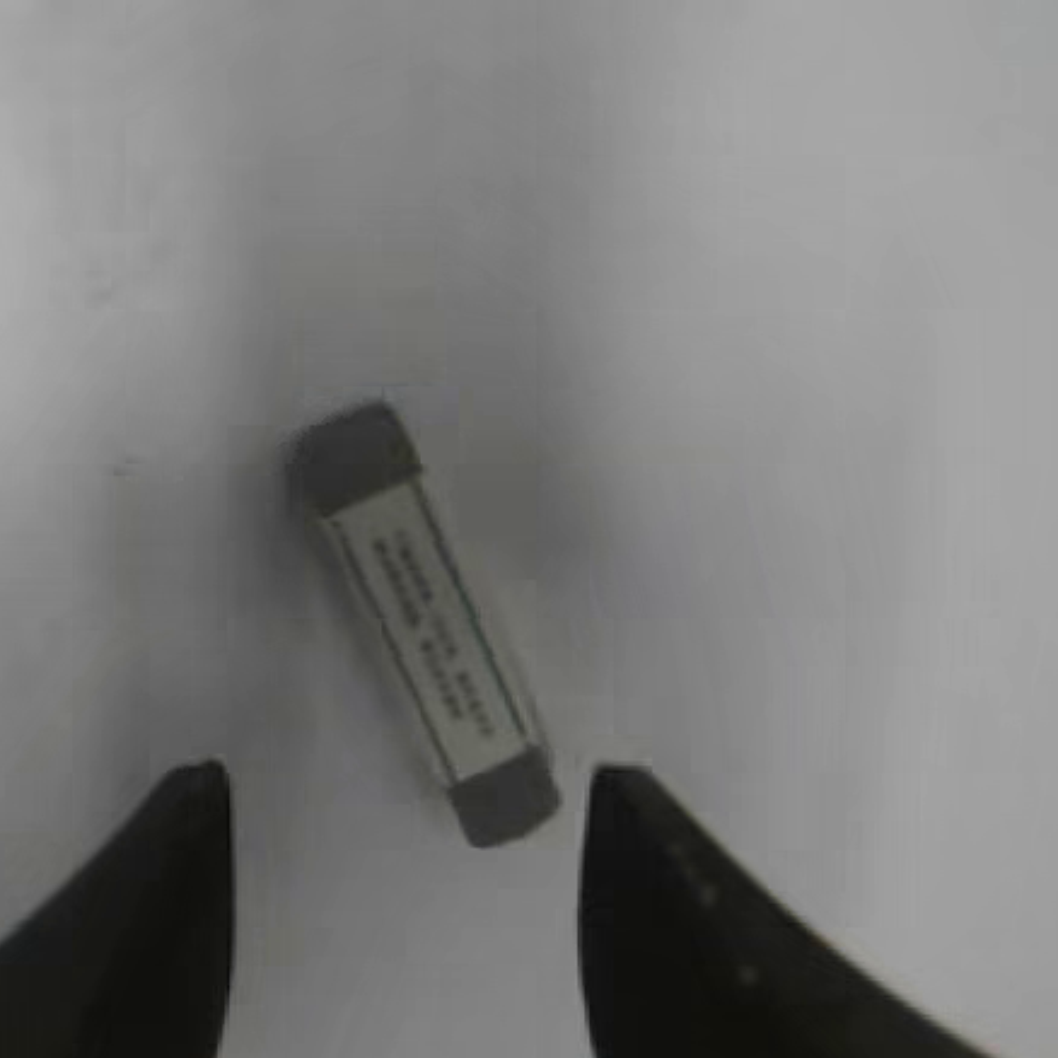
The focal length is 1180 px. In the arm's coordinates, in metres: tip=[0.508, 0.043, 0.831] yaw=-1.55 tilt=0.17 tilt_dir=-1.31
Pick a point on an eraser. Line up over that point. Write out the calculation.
Eraser: at (358, 472)
Where the gripper would land: (340, 659)
Gap right in the image ≈ 0.002 m
Gap up in the image ≈ 0.029 m
Image right, in the arm's axes = (cos(yaw), sin(yaw)) = (cos(-1.55), sin(-1.55)) = (0.021, -1.000)
Image up, in the arm's axes = (-sin(yaw), cos(yaw)) = (1.000, 0.021)
Move = gap right × image right + gap up × image up = 0.002 × (0.021, -1.000) + 0.029 × (1.000, 0.021) = (0.029, -0.001) m
Target = tip + move = (0.508, 0.043) + (0.029, -0.001) = (0.537, 0.042) m
Length of the move = √(0.029² + (-0.001)²) = 0.029 m
Lined up already (within 0.02 m)? 0.029 ≥ 0.02, so no
